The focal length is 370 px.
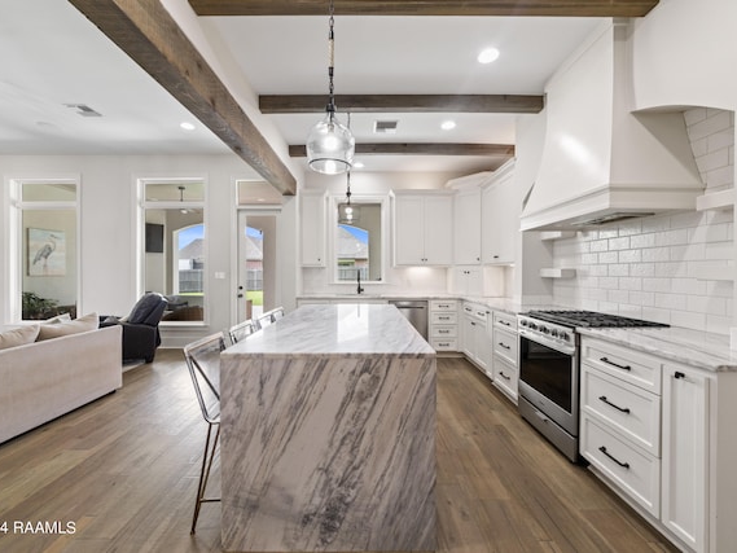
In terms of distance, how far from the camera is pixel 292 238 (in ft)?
18.8

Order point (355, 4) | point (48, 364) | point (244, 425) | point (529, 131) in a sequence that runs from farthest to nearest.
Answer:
point (529, 131)
point (48, 364)
point (355, 4)
point (244, 425)

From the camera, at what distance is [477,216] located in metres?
5.36

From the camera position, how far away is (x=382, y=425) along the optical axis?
1634 millimetres

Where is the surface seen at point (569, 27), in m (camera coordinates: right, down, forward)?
(1.44, -1.78, 2.66)

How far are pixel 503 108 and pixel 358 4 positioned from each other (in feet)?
6.30

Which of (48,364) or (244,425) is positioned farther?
(48,364)

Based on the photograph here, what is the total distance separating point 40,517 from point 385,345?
6.43ft

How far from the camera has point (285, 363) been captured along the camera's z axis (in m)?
1.62

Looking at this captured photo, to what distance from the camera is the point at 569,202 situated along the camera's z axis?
277 cm

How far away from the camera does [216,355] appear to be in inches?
73.3

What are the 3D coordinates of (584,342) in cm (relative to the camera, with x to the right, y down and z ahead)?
(135, 41, 230)

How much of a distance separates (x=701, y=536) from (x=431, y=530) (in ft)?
3.55

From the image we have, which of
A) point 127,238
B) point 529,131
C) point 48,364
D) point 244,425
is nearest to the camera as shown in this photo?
point 244,425

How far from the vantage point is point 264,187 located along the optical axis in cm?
593

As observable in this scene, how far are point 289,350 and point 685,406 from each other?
1.73 metres

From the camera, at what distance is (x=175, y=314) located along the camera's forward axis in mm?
5973

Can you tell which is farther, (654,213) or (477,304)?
(477,304)

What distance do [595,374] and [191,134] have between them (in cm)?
517

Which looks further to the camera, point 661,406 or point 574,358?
point 574,358

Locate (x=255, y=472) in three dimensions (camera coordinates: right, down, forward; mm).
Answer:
(-490, 855, 1648)

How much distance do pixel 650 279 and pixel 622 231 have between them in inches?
18.6

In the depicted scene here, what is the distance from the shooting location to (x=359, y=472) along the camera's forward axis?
164cm
